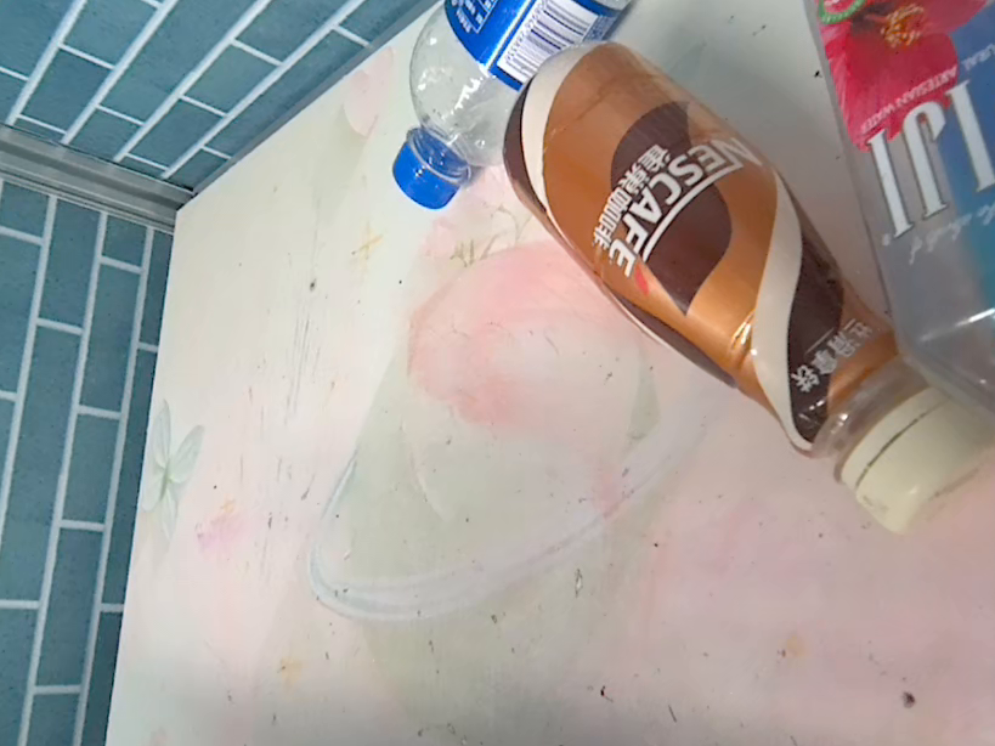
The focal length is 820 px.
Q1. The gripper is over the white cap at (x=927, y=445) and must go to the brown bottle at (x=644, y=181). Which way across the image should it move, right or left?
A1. Left.

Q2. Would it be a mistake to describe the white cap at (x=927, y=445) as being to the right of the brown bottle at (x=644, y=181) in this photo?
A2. No.

